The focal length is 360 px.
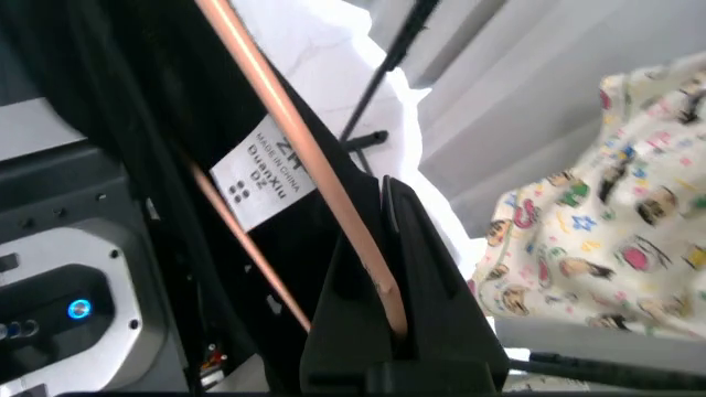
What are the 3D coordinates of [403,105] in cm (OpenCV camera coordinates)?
(20.2, -35.0, 135.4)

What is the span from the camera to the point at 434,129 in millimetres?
1208

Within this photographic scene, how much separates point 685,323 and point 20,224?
23.99 inches

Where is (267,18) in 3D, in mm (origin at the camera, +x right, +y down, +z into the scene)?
(-324, -706, 1397)

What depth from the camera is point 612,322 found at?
1.278ft

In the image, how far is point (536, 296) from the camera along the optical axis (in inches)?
20.03

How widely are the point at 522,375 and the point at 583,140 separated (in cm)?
52.6

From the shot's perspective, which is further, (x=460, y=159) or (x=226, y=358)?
(x=460, y=159)

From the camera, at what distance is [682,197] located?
0.39 m

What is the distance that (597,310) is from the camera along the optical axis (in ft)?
1.36

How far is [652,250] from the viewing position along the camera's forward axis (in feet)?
1.31

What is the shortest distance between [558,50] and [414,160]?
2.021 feet

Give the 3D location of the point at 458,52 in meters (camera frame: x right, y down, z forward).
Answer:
(0.316, -0.423, 1.036)

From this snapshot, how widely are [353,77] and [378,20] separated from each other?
0.733 ft

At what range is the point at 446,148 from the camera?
3.851ft

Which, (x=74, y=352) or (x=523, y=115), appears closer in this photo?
(x=74, y=352)

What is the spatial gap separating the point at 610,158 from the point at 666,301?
214 millimetres

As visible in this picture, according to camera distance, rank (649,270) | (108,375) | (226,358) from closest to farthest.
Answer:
(108,375)
(649,270)
(226,358)

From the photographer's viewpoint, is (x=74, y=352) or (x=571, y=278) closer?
(x=74, y=352)

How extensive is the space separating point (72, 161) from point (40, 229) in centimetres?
6.5

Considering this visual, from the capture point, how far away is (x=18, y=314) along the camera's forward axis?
0.29 meters

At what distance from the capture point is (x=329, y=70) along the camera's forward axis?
4.541 ft

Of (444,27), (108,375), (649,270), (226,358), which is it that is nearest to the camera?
(108,375)
